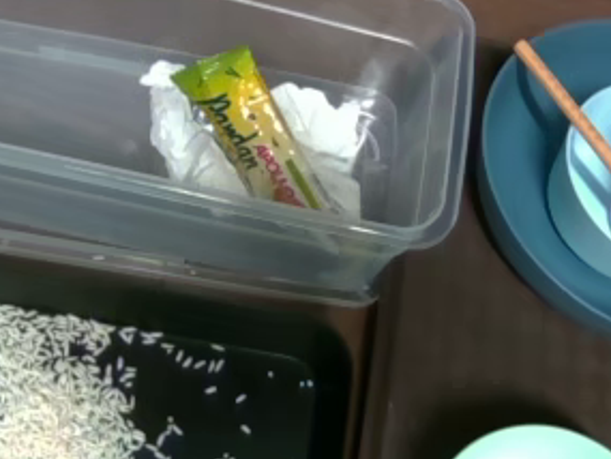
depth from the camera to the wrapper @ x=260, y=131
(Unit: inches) 14.0
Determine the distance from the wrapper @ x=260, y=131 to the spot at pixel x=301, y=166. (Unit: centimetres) 2.8
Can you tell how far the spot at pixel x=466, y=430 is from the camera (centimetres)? 35.7
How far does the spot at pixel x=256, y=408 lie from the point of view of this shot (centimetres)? 34.4
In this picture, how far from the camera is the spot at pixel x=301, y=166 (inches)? 14.3
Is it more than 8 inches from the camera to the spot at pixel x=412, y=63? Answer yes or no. yes
